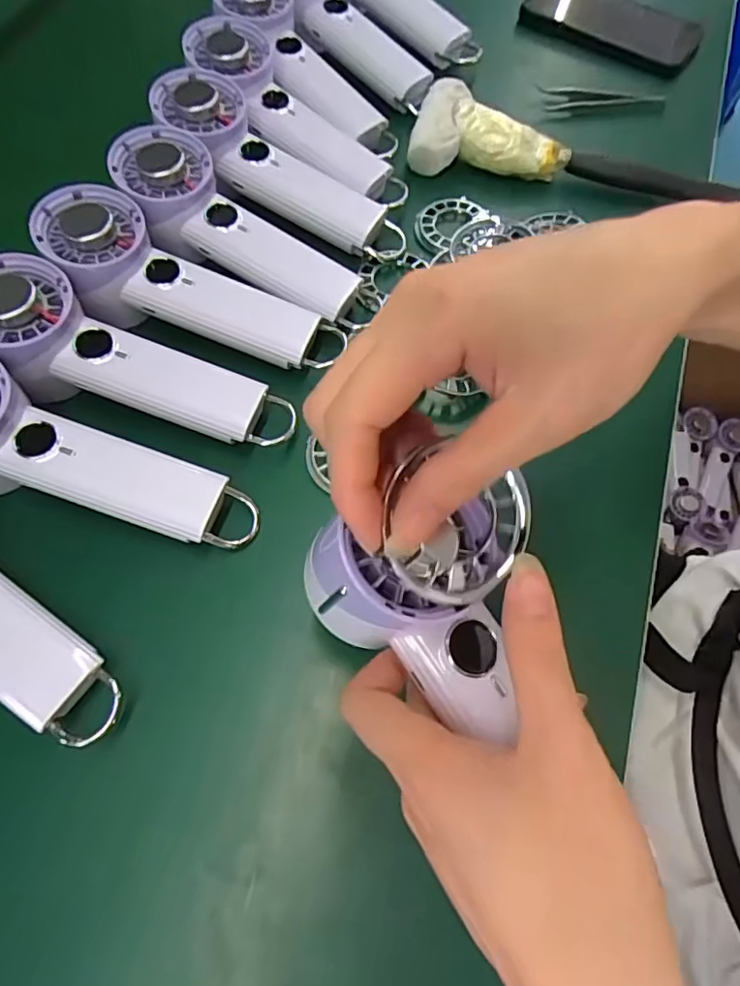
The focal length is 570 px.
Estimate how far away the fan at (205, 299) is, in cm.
36.3
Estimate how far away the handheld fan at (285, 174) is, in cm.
40.5
